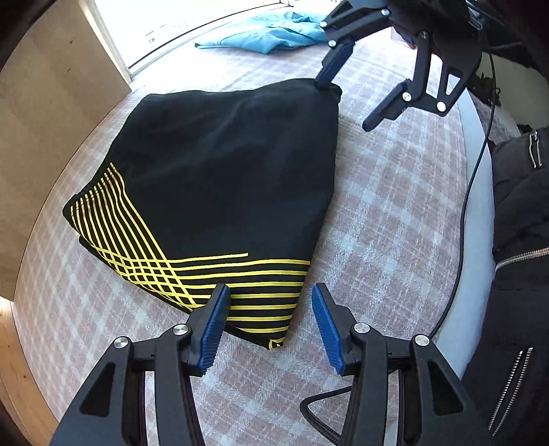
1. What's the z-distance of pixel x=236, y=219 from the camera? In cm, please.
It's about 16.8 centimeters away.
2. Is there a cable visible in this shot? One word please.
Yes
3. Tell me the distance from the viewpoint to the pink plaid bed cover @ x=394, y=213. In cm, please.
Its depth is about 17.2 centimeters.
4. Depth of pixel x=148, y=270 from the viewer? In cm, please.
Close to 16.2 centimeters.
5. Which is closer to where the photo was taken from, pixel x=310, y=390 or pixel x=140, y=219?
Pixel x=310, y=390 is closest.
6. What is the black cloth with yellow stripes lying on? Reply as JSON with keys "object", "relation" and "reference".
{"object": "black cloth with yellow stripes", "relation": "on", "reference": "checked fabric cover"}
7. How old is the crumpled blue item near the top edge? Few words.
Can't tell from a photo.
